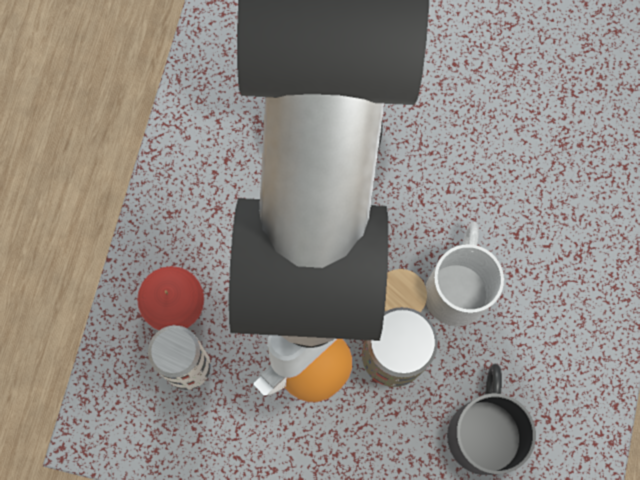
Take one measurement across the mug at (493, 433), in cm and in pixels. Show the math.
Physical size ≈ 9.4 cm
Opposite edges: (466, 469), (518, 401)
Apparent size = √((518 − 466)² + (469 − 401)²) = 86 px
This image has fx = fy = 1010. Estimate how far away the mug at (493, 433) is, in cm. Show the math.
Depth = focal length × physical size / apparent size = 1010 × 9.4 / 86 = 110.4 cm
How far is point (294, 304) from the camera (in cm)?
75.6
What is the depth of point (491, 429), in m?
1.145
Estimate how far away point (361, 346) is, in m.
1.169
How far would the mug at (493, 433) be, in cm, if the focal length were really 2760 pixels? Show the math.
Depth = focal length × physical size / apparent size = 2760 × 9.4 / 86 = 301.7 cm
